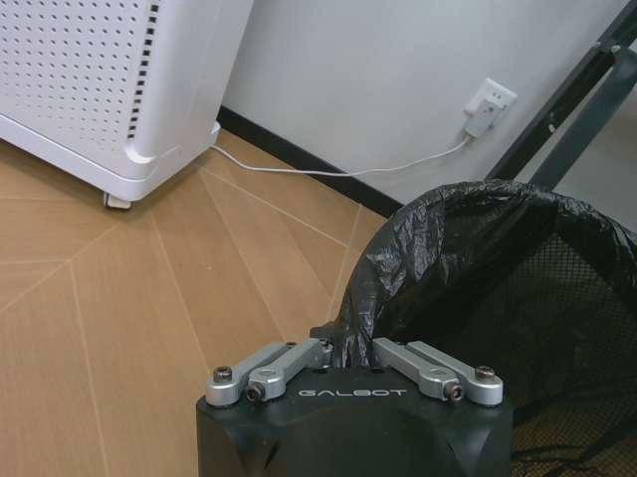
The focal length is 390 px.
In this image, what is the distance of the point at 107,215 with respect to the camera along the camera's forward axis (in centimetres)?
66.5

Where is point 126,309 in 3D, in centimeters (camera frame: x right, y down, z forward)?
(-27.5, 9.3, 55.2)

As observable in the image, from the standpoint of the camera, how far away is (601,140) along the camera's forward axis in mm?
892

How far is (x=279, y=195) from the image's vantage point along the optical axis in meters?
0.948

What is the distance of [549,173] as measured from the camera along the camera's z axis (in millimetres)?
684

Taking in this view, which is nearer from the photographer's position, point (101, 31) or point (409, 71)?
point (101, 31)

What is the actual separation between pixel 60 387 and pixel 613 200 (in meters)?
1.172

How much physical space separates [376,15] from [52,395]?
907mm

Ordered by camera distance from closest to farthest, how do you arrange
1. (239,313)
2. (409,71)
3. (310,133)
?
(239,313), (409,71), (310,133)

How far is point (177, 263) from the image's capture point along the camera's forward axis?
65.5cm

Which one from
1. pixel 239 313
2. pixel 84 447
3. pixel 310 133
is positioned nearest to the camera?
pixel 84 447

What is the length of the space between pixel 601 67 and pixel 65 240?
0.960 metres

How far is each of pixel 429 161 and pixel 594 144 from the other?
0.371 metres

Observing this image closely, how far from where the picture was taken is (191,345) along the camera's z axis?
556 millimetres

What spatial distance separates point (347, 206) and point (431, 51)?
41.5 cm

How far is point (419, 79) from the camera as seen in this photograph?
35.81 inches

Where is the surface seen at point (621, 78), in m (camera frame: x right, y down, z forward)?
(0.481, -0.266, 0.621)

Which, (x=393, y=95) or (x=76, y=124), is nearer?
(x=76, y=124)

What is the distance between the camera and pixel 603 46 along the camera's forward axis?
68.9 cm

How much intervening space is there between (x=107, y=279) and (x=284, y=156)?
1.996ft

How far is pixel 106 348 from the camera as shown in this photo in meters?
0.499

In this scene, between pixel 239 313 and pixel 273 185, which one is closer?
pixel 239 313

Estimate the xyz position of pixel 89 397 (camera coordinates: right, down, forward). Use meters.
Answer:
(-0.269, 0.178, 0.449)
